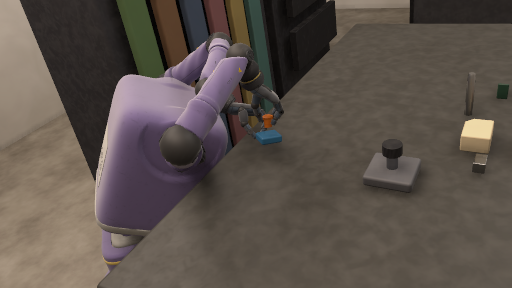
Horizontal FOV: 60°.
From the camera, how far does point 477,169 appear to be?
1096 mm

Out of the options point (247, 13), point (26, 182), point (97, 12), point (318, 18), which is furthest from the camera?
point (318, 18)

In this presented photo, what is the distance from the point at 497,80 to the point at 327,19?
203.9cm

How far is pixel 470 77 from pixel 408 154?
300mm

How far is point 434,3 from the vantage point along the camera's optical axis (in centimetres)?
306.9

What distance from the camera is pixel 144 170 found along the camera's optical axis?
1359 millimetres

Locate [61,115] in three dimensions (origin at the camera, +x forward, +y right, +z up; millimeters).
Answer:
(3892, -1689, 248)

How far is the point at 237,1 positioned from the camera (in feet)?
7.785

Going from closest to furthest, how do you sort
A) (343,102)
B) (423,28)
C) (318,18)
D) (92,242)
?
(343,102)
(423,28)
(92,242)
(318,18)

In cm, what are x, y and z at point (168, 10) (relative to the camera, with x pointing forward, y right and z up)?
(192.4, -37.6, 57.3)

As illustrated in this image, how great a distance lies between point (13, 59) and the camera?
3473mm

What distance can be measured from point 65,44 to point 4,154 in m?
1.970

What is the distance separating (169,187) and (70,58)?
86.8 cm

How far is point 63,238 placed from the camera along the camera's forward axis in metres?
2.424

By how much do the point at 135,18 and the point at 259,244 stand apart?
3.788ft

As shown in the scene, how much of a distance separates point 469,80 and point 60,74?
1648mm

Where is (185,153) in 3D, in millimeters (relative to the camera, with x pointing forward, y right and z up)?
(969, -152, -21)

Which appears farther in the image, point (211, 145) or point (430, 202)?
point (211, 145)

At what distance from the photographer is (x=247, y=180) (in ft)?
4.020

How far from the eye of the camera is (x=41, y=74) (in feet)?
12.120

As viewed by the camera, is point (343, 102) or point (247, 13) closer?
point (343, 102)

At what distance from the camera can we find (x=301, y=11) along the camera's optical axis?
297.4cm

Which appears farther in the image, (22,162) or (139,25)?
(22,162)
